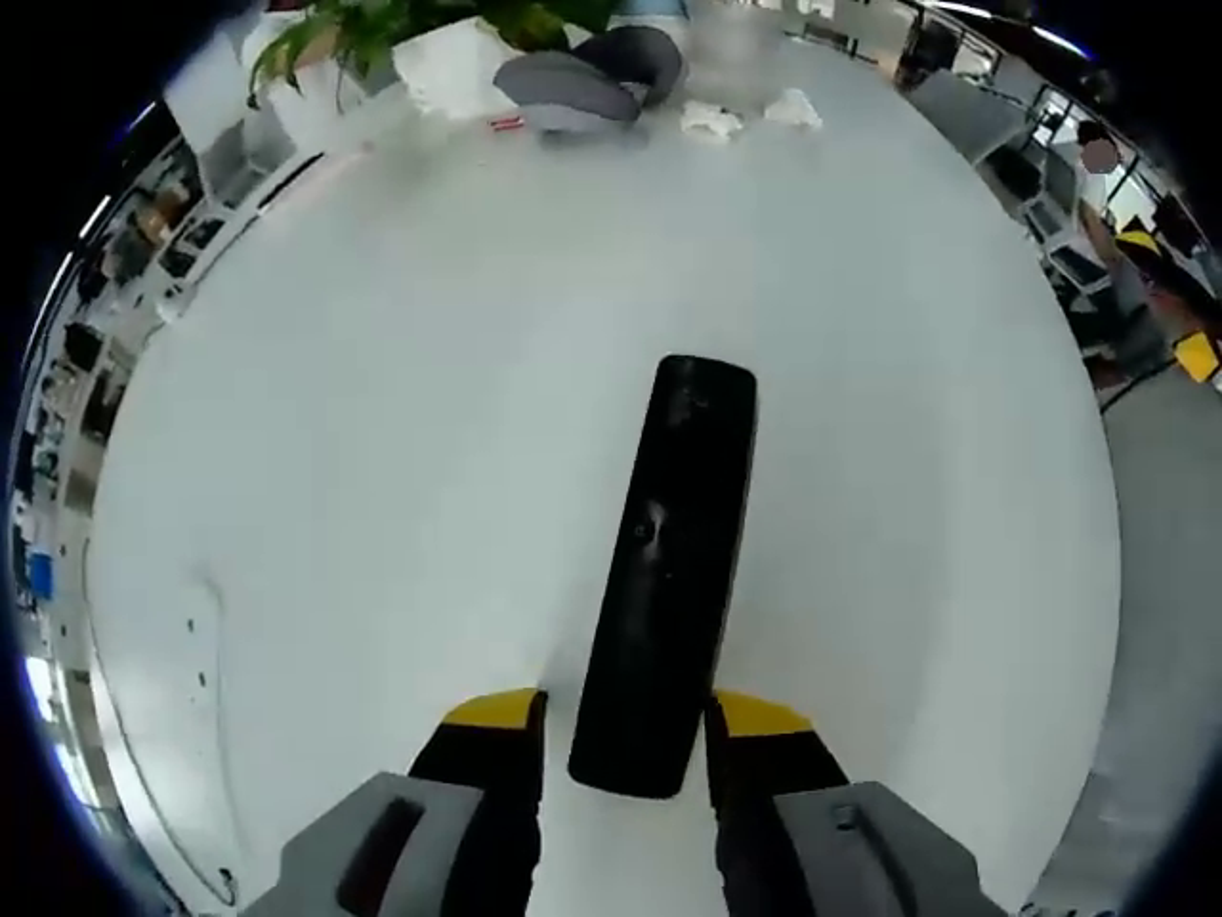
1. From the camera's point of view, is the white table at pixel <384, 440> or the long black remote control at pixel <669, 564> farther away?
The white table
